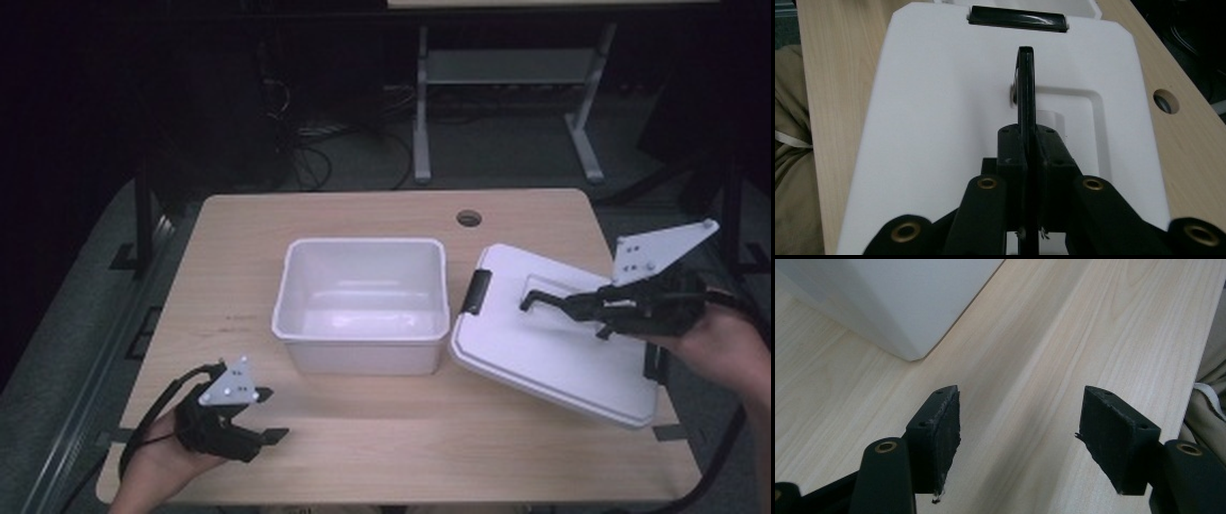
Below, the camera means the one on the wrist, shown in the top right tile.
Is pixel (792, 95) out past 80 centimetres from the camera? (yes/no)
No

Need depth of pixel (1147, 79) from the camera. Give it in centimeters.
42.6

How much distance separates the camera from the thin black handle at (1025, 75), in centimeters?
10.7

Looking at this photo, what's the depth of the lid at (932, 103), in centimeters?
14.5

